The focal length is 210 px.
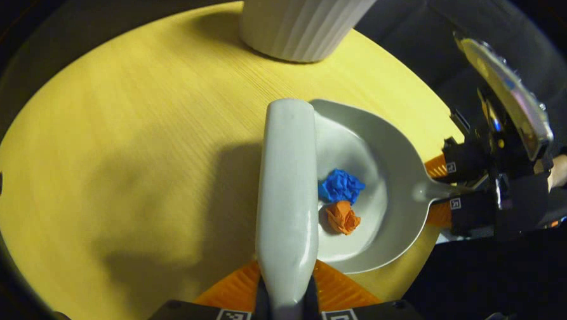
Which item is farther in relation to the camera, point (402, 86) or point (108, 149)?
point (402, 86)

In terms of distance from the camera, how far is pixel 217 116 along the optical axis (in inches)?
9.22

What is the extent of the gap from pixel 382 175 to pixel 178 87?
0.302 meters

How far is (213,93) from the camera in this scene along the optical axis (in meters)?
0.247

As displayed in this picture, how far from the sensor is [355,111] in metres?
0.216

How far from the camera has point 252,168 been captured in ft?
0.706

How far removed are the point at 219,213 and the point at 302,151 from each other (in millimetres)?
120

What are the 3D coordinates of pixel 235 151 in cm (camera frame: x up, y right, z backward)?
(1.1, -5.3, -22.0)

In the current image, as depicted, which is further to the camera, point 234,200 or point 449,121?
point 449,121

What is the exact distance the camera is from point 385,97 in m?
0.295

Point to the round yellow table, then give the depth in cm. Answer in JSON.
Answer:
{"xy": [131, 159], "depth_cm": 18.7}

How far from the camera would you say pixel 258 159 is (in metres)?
0.220

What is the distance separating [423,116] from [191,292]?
45.7 cm

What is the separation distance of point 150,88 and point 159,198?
0.181m

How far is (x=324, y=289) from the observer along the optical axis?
8.9cm

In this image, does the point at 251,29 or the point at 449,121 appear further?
the point at 449,121

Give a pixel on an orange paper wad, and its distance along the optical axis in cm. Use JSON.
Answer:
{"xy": [343, 217], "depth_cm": 19.5}

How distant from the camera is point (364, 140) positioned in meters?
0.239

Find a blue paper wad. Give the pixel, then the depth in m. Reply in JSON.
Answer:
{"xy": [340, 185], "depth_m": 0.205}

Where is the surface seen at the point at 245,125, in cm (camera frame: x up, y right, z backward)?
(4.6, -4.5, -23.5)

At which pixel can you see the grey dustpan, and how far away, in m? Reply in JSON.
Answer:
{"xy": [378, 216], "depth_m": 0.218}

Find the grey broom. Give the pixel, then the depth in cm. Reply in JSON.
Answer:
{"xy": [287, 190], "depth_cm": 11.4}
